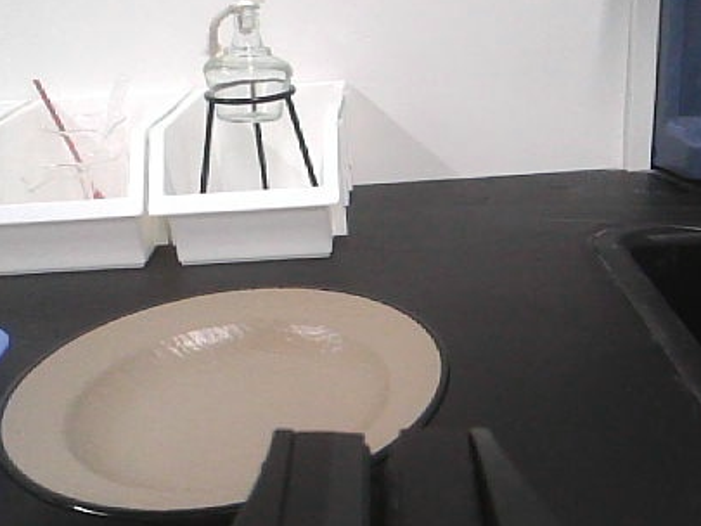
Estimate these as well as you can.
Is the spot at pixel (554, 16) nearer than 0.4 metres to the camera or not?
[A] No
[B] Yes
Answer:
A
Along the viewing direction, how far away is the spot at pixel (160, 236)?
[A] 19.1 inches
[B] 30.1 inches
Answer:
B
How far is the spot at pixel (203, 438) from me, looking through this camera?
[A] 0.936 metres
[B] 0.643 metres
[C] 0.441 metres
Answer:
C
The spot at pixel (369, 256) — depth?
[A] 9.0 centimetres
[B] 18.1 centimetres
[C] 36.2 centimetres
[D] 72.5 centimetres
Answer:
D
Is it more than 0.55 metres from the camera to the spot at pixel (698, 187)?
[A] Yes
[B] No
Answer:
A
